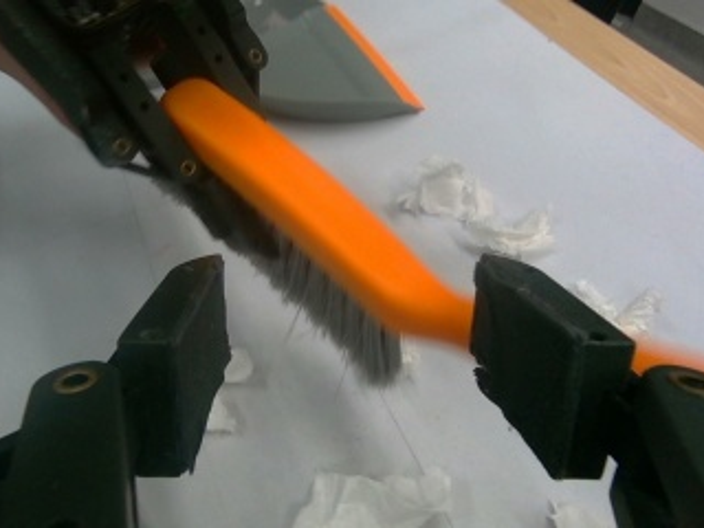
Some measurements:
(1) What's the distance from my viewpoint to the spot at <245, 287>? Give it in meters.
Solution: 0.283 meters
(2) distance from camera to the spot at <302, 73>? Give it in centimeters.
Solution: 40.5 centimeters
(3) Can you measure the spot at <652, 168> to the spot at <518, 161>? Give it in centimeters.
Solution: 9.3 centimeters
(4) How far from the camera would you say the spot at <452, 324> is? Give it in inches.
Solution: 4.2 inches
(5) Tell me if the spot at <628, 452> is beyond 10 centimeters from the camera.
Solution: no
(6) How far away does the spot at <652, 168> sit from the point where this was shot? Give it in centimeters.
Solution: 35.6 centimeters
